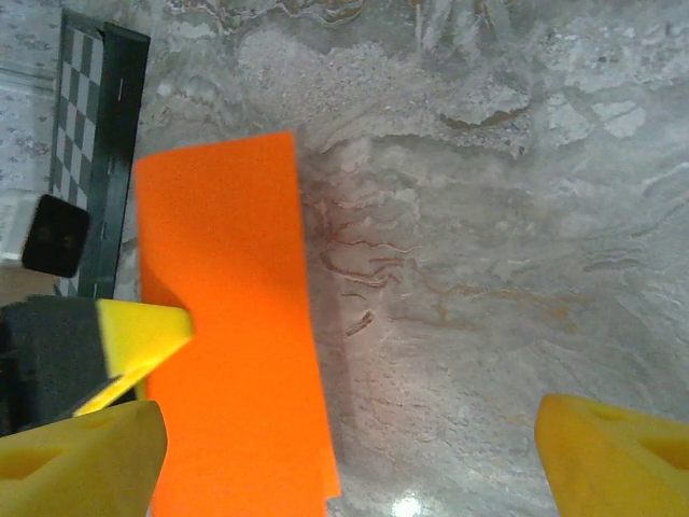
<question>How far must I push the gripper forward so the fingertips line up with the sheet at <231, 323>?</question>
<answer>10.2 cm</answer>
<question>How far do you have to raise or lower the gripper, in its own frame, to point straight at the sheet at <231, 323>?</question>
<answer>down: 4.3 cm</answer>
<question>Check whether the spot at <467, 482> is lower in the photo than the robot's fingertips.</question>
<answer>yes</answer>
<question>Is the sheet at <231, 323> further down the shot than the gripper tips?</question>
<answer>no</answer>
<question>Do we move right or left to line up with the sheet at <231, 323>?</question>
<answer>left</answer>
